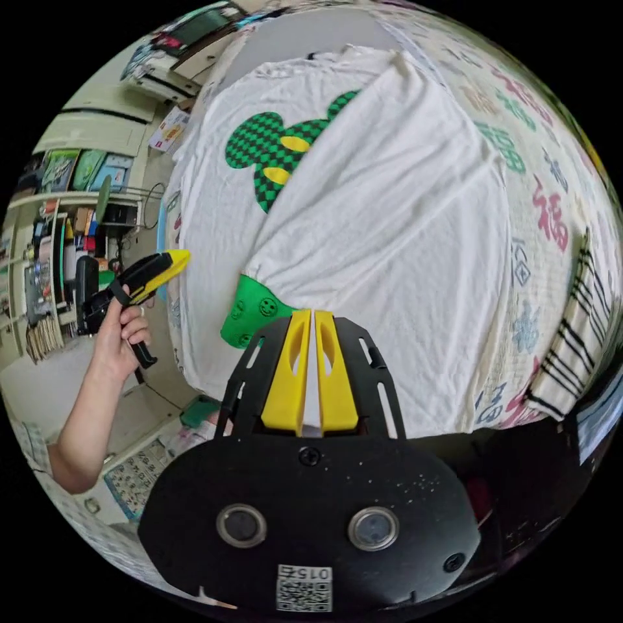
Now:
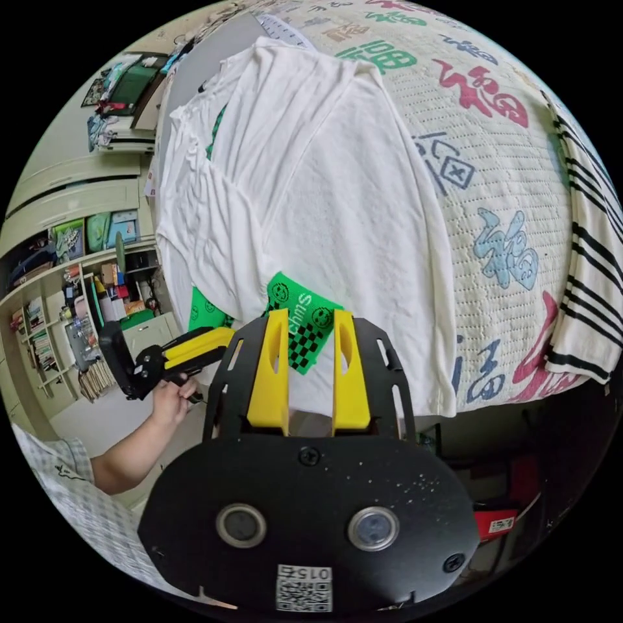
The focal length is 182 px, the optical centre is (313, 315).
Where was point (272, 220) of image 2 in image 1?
[399, 247]
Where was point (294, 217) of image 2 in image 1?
[423, 256]
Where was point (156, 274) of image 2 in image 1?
[129, 234]
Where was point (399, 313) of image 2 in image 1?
[463, 357]
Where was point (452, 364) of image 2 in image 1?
[478, 395]
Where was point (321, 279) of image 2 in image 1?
[426, 319]
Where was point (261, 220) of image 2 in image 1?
[386, 241]
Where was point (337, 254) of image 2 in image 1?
[445, 303]
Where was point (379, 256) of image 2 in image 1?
[469, 314]
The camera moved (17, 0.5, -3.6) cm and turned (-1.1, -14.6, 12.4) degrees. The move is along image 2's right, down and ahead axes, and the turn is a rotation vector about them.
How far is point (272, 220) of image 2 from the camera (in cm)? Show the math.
In image 1: (399, 247)
Lens distortion: too large to triangulate
Estimated depth ≈ 19.3 cm
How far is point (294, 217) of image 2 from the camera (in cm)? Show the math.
In image 1: (423, 256)
Lens distortion: too large to triangulate
Estimated depth ≈ 18.2 cm
